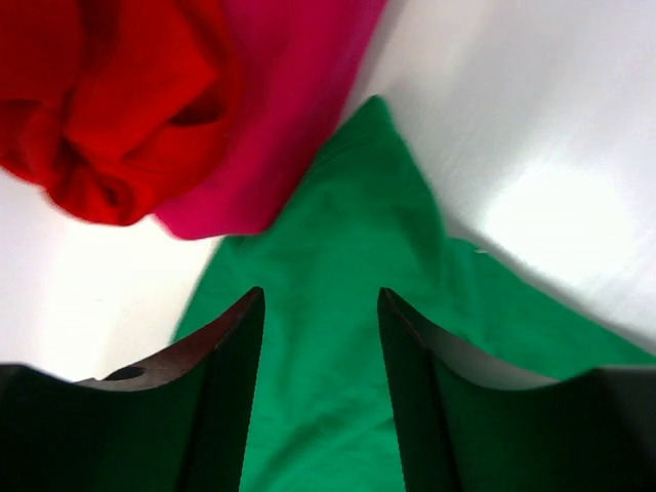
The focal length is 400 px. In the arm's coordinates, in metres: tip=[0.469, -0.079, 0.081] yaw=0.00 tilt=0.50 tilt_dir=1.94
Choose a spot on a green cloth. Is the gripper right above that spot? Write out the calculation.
Green cloth: pixel (359, 231)
Spot straight below the gripper: (343, 238)
Offset right in the image ≈ 0.008 m
Offset up in the image ≈ 0.005 m
Image right, in the arm's axes = (cos(yaw), sin(yaw)) = (cos(0.00), sin(0.00)) = (1.000, 0.000)
Image up, in the arm's axes = (-sin(yaw), cos(yaw)) = (0.000, 1.000)
Move = offset right × image right + offset up × image up = 0.008 × (1.000, 0.000) + 0.005 × (0.000, 1.000) = (0.008, 0.005) m
Goal = tip + move = (0.469, -0.079) + (0.008, 0.005) = (0.477, -0.074) m
Distance to move = √(0.008² + 0.005²) = 0.009 m
Lined up (within 0.02 m)? 0.009 < 0.02, so yes
